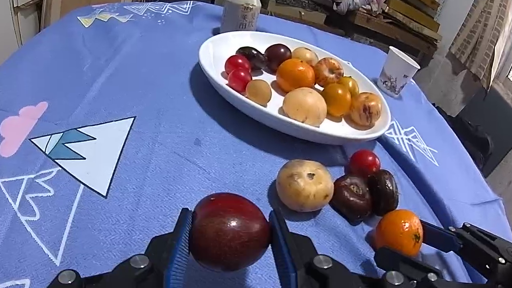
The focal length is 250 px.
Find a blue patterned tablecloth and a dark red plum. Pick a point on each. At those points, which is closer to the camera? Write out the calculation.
Blue patterned tablecloth: pixel (114, 84), depth: about 25.5 cm
Dark red plum: pixel (230, 231), depth: about 9.9 cm
Depths: 9.9 < 25.5
Answer: dark red plum
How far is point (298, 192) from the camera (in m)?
0.166
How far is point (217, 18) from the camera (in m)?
0.456
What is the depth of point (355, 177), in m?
0.192
